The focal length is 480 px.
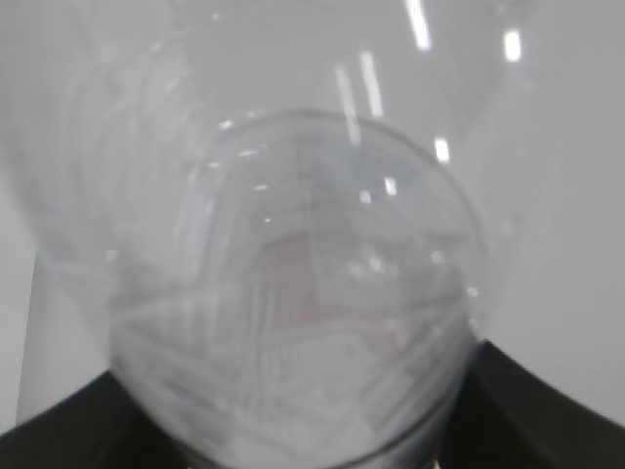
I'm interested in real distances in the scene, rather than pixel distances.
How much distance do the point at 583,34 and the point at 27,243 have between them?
1.574ft

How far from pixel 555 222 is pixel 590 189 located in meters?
0.031

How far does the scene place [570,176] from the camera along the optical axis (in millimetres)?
312

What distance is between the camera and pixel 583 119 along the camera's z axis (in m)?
0.319

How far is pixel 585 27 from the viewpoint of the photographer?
1.081ft

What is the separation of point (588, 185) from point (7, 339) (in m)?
0.444

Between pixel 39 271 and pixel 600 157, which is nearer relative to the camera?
pixel 600 157

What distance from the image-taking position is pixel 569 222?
0.306 metres

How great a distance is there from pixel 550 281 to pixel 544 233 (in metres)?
0.031

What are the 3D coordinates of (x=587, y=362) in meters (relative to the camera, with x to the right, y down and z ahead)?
(0.162, 0.086, 0.288)

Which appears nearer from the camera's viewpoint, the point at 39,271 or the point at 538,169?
the point at 538,169

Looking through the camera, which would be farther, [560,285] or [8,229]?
[8,229]

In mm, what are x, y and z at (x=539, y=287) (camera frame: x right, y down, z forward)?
(140, 44, 302)

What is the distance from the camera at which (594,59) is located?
32.5 cm

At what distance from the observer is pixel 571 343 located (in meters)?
0.292

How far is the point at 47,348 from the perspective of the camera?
1.403ft

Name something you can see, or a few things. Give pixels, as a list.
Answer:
- bottle [294,321]

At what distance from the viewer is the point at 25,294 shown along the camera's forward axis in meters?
0.422
